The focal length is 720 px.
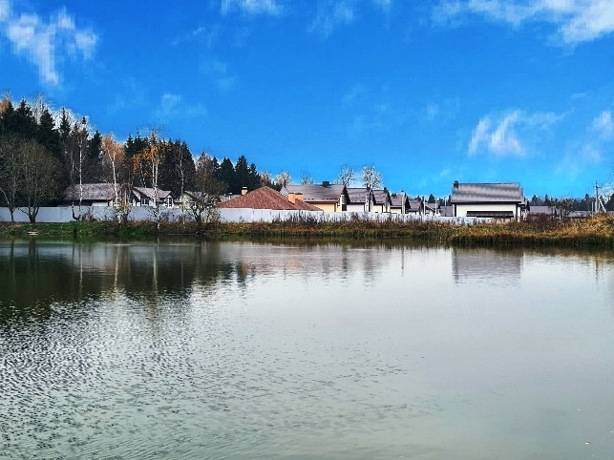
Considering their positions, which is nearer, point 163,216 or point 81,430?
point 81,430

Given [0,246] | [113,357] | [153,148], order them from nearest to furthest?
[113,357]
[0,246]
[153,148]

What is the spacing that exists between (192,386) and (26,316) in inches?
262

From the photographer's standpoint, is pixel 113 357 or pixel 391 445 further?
pixel 113 357

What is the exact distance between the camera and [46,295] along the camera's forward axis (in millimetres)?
17582

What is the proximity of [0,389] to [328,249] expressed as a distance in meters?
30.9

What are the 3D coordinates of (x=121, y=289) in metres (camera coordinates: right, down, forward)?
(-4.95, 1.59, 19.03)

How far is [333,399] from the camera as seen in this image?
861 cm

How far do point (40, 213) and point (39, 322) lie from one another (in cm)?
5942

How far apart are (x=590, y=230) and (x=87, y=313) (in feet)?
123

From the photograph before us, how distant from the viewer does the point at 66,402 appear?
27.1ft

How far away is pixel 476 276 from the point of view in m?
24.1

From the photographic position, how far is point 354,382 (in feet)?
31.0

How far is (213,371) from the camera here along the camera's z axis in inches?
387

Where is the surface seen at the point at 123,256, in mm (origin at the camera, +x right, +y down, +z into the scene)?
(-8360, 1197, 32478)

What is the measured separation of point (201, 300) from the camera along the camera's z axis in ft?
55.7

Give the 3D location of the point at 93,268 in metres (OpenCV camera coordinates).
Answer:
(-7.69, 1.39, 25.58)

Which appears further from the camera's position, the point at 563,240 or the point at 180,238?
the point at 180,238

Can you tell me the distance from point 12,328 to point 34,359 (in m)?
2.76

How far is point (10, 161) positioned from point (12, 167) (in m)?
1.48

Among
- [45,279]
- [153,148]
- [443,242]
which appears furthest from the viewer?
[153,148]

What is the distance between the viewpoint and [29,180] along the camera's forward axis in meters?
62.7

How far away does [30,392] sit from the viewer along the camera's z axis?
340 inches
